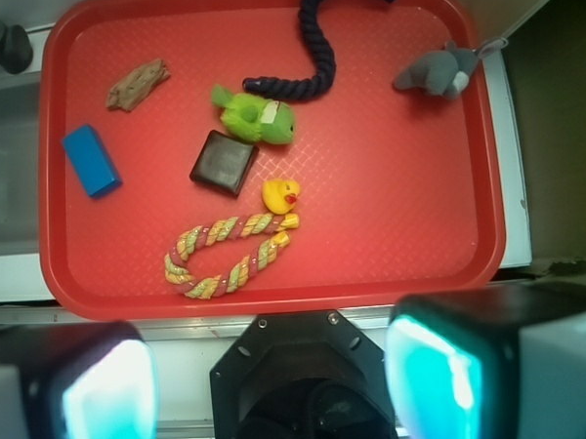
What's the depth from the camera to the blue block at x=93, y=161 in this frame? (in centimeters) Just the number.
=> 27.1
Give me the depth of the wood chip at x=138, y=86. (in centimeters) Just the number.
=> 28.1
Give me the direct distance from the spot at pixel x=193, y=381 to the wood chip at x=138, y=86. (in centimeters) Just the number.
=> 27.0
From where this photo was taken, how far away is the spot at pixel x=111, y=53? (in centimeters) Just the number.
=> 29.4
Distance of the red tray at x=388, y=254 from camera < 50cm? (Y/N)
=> Y.
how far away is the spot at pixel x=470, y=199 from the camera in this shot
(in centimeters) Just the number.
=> 30.7
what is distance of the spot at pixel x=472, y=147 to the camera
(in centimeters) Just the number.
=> 30.9
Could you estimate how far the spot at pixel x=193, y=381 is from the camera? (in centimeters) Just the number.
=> 27.2
